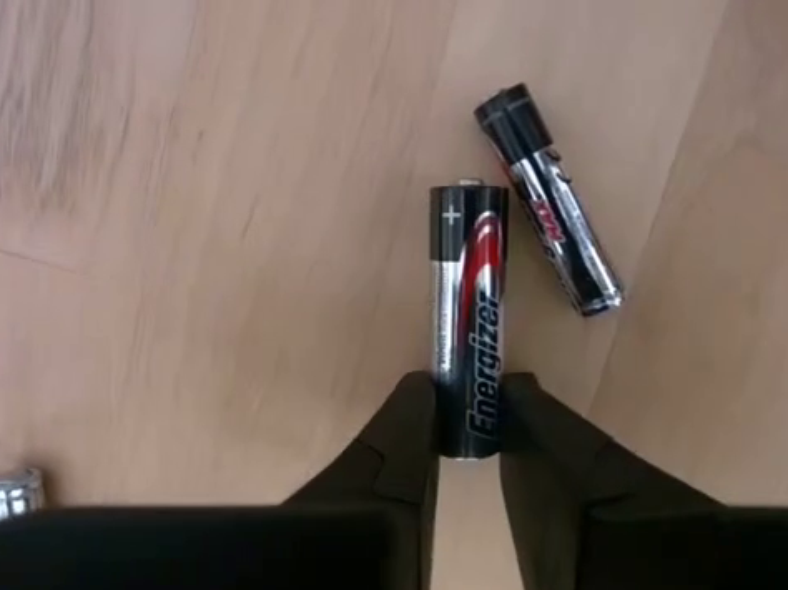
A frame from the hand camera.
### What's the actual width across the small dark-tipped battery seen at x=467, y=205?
About 1.1 cm across.

